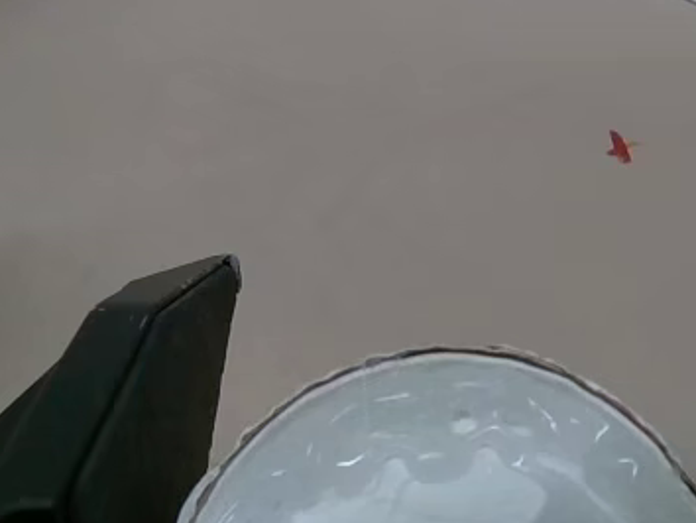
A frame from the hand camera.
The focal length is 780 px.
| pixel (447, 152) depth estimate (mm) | 237 |
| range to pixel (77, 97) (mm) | 254 |
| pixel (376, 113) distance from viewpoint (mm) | 250 |
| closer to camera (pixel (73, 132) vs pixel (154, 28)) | pixel (73, 132) |
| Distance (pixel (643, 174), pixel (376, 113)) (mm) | 86 |
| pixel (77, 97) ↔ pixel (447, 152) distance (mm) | 118 |
